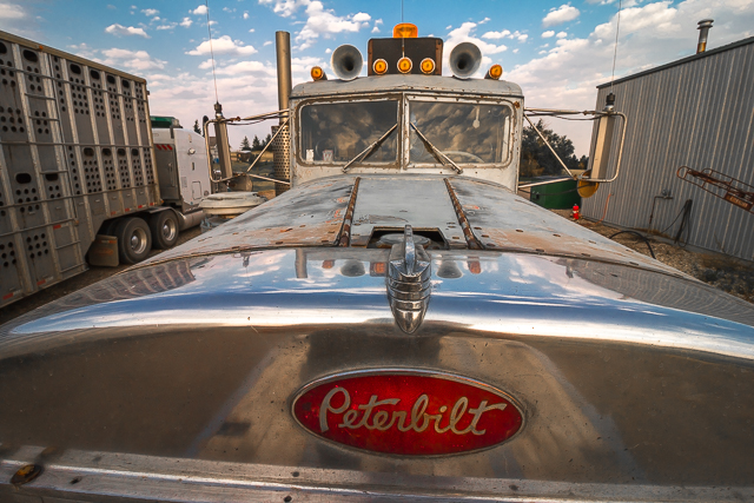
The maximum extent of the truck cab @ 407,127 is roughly 175 centimeters.
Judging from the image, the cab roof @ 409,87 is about 175 centimeters long.
